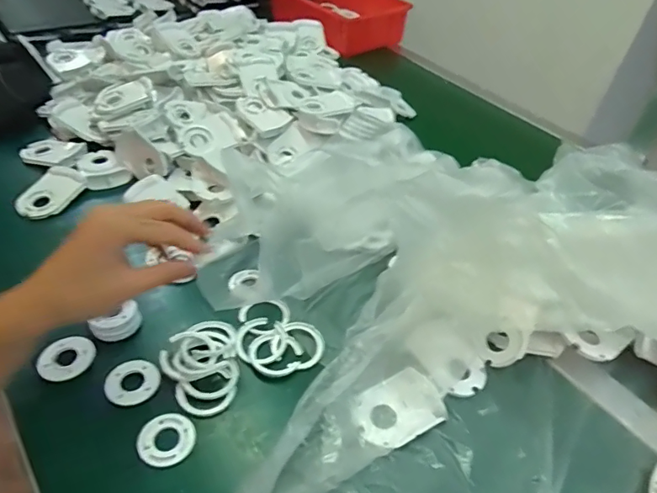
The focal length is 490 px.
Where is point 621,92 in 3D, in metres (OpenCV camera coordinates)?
(0.720, -0.379, 1.197)

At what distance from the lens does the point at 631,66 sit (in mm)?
1162

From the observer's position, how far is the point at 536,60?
1875mm

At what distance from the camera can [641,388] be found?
1.599ft

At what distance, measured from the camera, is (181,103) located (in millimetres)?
705

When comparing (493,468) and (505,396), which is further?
(505,396)

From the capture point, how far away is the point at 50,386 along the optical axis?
424 mm

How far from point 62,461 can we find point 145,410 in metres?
0.069

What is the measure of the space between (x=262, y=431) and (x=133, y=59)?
27.79 inches

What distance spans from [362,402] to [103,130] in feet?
1.761

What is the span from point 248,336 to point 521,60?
1799mm

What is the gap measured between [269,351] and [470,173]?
1.069 feet

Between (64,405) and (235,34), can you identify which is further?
(235,34)

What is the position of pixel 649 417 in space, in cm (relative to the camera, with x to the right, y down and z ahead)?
(31.0, 16.5, 46.9)

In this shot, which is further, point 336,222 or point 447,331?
point 336,222

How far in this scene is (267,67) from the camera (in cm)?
75.8

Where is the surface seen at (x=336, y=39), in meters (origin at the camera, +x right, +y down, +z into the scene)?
(0.019, -0.465, 1.091)

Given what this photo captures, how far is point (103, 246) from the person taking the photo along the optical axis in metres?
0.357

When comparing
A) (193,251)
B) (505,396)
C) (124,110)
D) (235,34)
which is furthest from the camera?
(235,34)

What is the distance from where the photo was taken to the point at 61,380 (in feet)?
1.403

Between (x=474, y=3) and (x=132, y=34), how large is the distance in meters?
1.308

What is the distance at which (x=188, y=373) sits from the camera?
1.451ft

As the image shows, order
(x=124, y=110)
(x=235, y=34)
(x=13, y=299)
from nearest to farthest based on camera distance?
(x=13, y=299) → (x=124, y=110) → (x=235, y=34)
